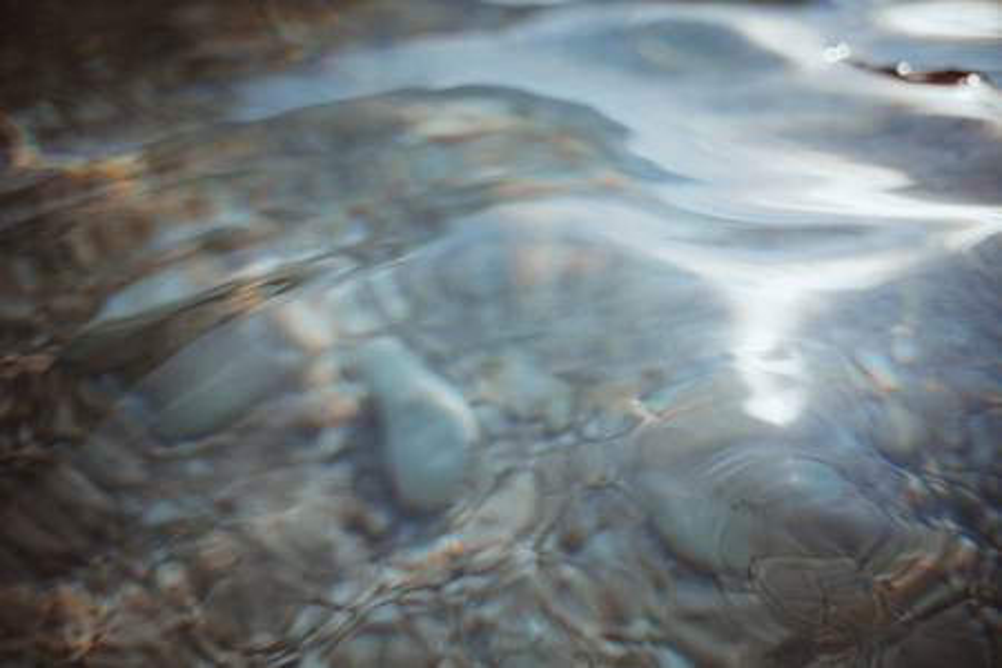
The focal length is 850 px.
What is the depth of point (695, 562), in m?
0.355
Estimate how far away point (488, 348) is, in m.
0.443
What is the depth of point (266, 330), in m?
0.443
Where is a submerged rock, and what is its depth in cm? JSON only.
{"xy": [419, 426], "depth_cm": 40.9}
